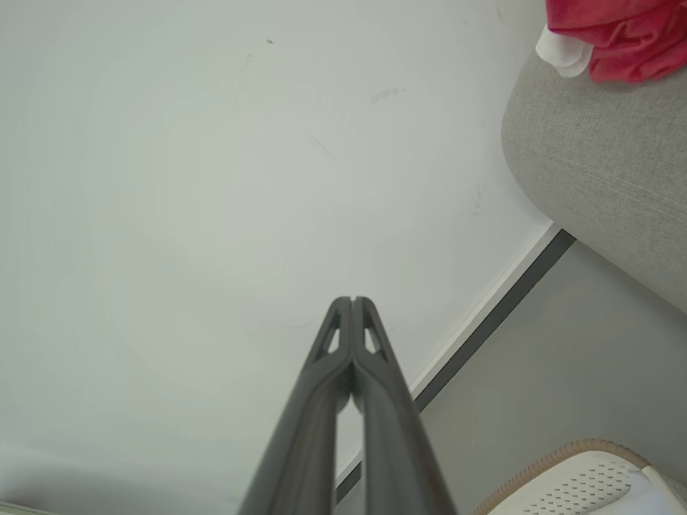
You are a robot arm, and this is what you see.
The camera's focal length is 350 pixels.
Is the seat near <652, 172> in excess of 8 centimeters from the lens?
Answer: yep
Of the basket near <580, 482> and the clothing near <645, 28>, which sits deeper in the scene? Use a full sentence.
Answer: Comparing how far the basket near <580, 482> and the clothing near <645, 28> are from the camera, the farther is the basket.
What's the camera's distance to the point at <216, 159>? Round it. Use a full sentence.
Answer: Measured from the camera, the point at <216, 159> is 52 centimeters away.
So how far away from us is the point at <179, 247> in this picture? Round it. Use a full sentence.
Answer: The distance between the lens and the point at <179, 247> is 58 centimeters.
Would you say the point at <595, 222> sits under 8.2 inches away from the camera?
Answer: nope
